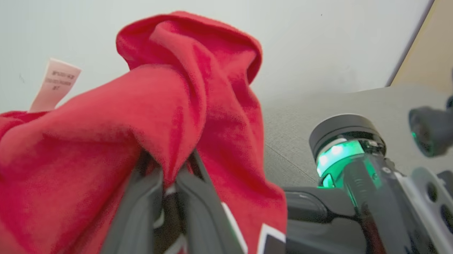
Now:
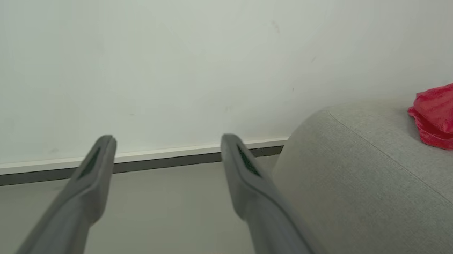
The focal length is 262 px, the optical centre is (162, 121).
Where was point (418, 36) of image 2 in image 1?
[305, 52]
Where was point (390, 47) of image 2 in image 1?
[284, 63]
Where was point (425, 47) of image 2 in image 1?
[312, 60]
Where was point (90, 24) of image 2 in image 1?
[4, 66]
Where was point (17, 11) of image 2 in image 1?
out of view
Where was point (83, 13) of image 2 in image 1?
out of view
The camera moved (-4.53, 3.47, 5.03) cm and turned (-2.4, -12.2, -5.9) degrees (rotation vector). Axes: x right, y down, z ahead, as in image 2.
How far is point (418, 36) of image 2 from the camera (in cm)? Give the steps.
In image 1: (305, 52)
Lens distortion: too large to triangulate
Depth ≈ 79.7 cm
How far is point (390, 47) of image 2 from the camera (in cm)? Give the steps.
In image 1: (284, 63)
Lens distortion: too large to triangulate
Depth ≈ 79.6 cm
